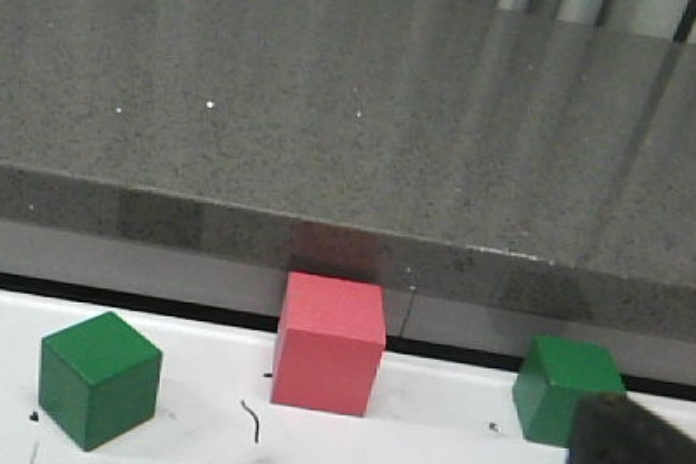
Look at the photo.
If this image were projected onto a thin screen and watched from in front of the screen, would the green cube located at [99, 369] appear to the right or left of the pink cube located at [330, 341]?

left

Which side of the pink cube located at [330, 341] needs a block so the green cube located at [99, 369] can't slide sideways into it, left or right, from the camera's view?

left

